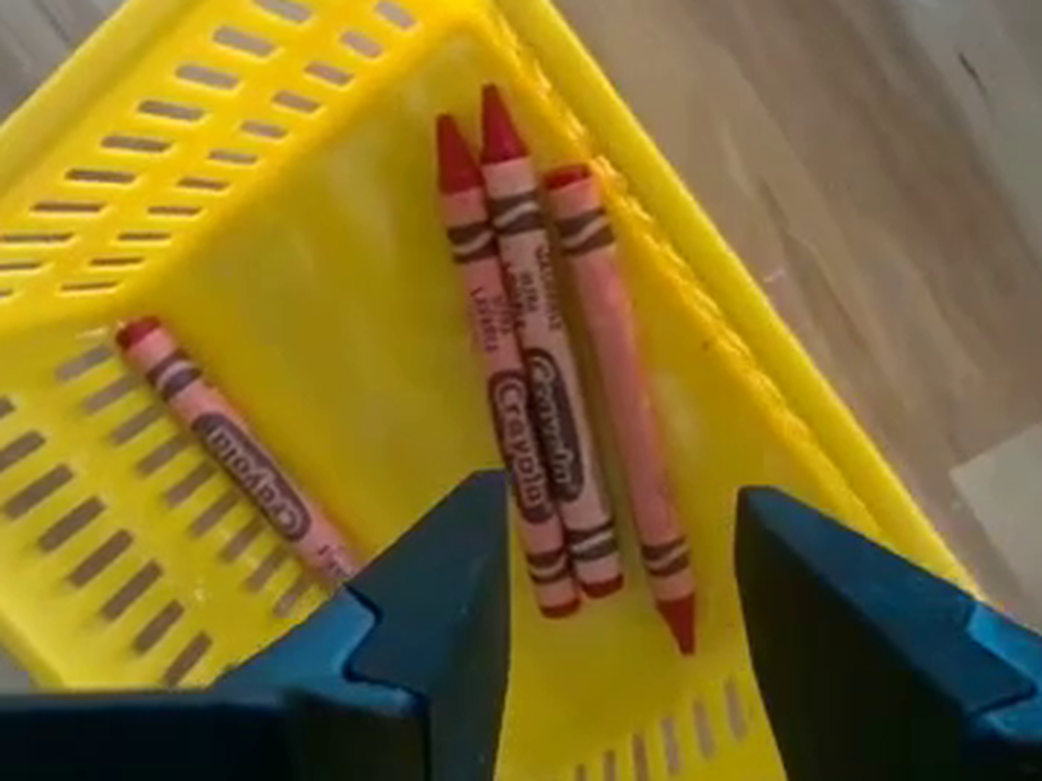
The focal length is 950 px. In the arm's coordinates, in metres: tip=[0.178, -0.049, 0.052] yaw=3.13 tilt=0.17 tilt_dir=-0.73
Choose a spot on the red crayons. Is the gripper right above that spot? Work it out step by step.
Red crayons: pixel (547, 387)
Where the gripper would land: (661, 378)
Offset right in the picture ≈ -0.019 m
Offset up in the picture ≈ -0.001 m
Picture right, in the arm's axes = (cos(yaw), sin(yaw)) = (cos(3.13), sin(3.13)) = (-1.000, 0.012)
Picture up, in the arm's axes = (-sin(yaw), cos(yaw)) = (-0.012, -1.000)
Move = offset right × picture right + offset up × picture up = -0.019 × (-1.000, 0.012) + (-0.001) × (-0.012, -1.000) = (0.019, 0.001) m
Goal = tip + move = (0.178, -0.049) + (0.019, 0.001) = (0.197, -0.048) m
Length of the move = √(0.019² + 0.001²) = 0.019 m
Lined up (within 0.02 m)? 0.019 < 0.02, so yes
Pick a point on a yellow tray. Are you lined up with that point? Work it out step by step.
Yellow tray: pixel (47, 271)
Where the gripper would land: (661, 378)
Offset right in the picture ≈ -0.093 m
Offset up in the picture ≈ 0.021 m
Picture right, in the arm's axes = (cos(yaw), sin(yaw)) = (cos(3.13), sin(3.13)) = (-1.000, 0.012)
Picture up, in the arm's axes = (-sin(yaw), cos(yaw)) = (-0.012, -1.000)
Move = offset right × picture right + offset up × picture up = -0.093 × (-1.000, 0.012) + 0.021 × (-0.012, -1.000) = (0.093, -0.022) m
Goal = tip + move = (0.178, -0.049) + (0.093, -0.022) = (0.271, -0.071) m
Length of the move = √(0.093² + (-0.022)²) = 0.096 m
Lined up (within 0.02 m)? 0.096 ≥ 0.02, so no
